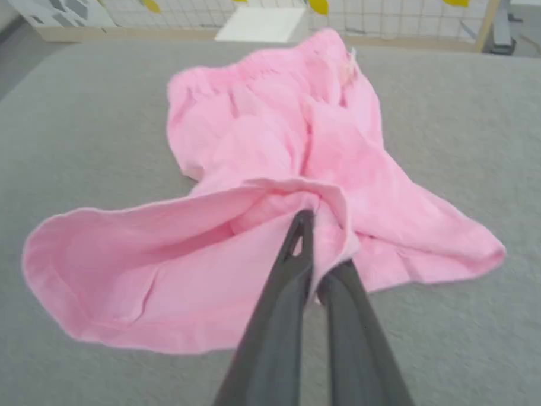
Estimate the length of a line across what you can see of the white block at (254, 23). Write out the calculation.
Actual size ≈ 24.5 cm
Edge pixels: (225, 23), (307, 25)
Apparent size = √((307 − 225)² + (25 − 23)²) = 82 px
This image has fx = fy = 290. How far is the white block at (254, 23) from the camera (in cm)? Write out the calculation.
Depth = focal length × actual size / apparent size = 290 × 24.5 / 82 = 86.6 cm
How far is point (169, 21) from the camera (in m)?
1.01
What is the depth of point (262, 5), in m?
0.85
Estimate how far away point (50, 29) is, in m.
1.25
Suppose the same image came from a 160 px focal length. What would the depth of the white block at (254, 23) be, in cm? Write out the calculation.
Depth = focal length × actual size / apparent size = 160 × 24.5 / 82 = 47.8 cm
